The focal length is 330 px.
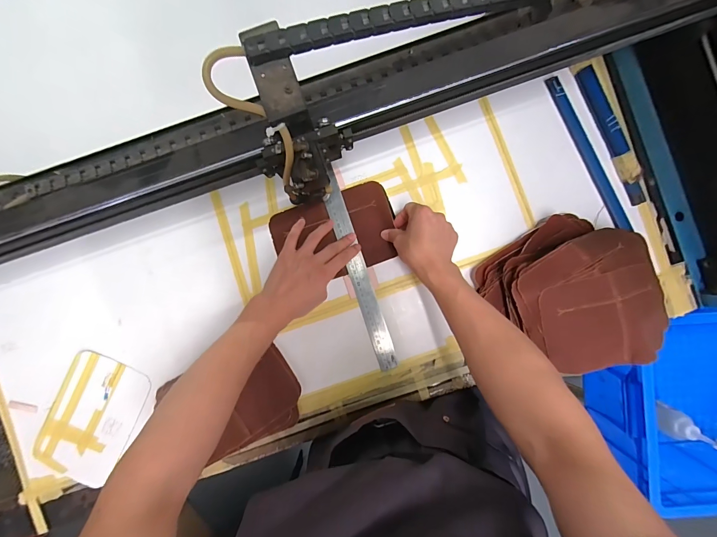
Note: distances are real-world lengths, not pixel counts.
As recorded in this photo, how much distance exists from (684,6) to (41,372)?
1.013m

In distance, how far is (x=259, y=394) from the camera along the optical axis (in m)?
0.516

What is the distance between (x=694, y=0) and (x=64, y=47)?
2.858 ft

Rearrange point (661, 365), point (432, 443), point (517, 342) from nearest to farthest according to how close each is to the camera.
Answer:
point (517, 342), point (432, 443), point (661, 365)

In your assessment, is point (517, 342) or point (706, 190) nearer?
point (517, 342)

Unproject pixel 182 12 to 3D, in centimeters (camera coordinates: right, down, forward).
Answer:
(-31.1, -45.2, 58.3)

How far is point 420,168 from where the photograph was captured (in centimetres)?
53.3

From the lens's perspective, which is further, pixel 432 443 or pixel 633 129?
pixel 633 129

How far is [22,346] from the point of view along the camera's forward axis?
1.765ft

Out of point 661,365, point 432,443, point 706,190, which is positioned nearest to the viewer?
point 432,443

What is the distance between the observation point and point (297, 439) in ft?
1.734

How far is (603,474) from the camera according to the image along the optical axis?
25.8 cm

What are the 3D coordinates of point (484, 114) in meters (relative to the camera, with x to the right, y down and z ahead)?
(0.199, -0.244, 0.524)

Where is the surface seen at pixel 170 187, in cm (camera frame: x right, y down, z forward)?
(-22.1, -9.5, 38.7)

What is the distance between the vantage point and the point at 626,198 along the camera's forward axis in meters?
0.524

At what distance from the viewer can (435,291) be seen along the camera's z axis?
1.381 feet

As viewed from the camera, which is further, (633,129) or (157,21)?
(157,21)

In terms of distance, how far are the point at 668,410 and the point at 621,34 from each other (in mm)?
733

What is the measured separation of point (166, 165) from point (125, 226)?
0.668ft

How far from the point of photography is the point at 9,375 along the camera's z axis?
0.531 metres

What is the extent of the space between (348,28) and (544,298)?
400 millimetres

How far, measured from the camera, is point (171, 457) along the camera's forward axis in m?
0.293

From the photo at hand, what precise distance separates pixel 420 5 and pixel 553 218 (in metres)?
0.357
